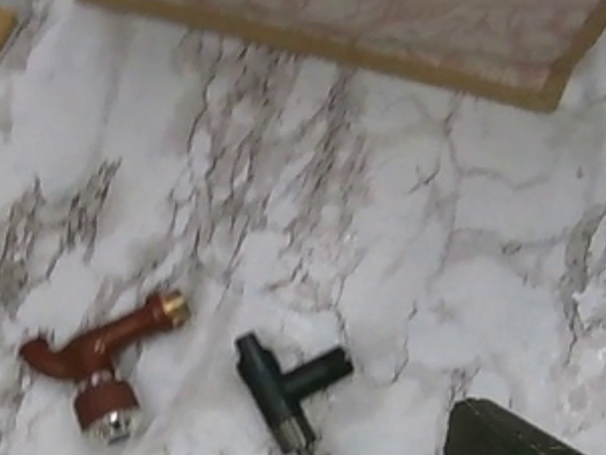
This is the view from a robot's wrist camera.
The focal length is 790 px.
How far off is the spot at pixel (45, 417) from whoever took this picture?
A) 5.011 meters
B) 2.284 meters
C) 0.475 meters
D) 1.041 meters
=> C
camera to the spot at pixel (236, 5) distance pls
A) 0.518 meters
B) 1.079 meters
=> A
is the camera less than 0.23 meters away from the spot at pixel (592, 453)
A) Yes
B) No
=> B
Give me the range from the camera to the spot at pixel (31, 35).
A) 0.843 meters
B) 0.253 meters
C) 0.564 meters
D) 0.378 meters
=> C
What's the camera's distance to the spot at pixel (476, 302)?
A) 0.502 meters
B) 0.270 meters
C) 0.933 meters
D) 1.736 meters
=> A
